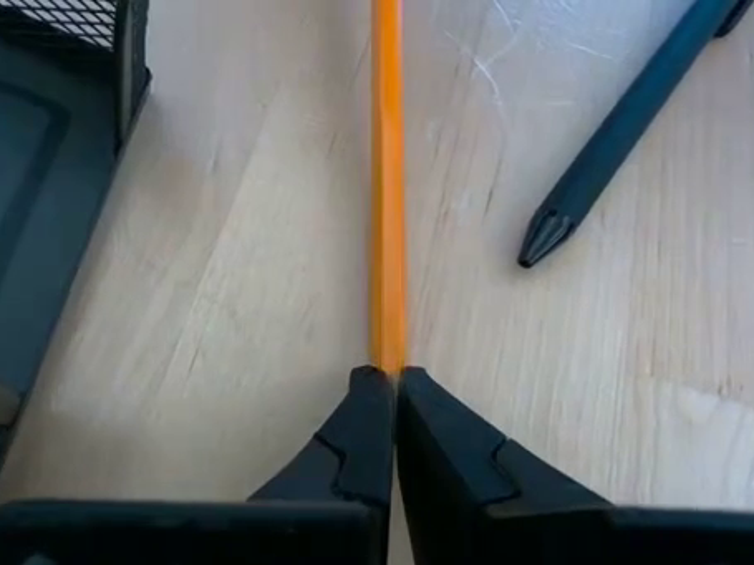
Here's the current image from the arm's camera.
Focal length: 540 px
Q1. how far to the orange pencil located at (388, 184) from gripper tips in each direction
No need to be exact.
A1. 0 cm to the right, 4 cm up, 2 cm forward

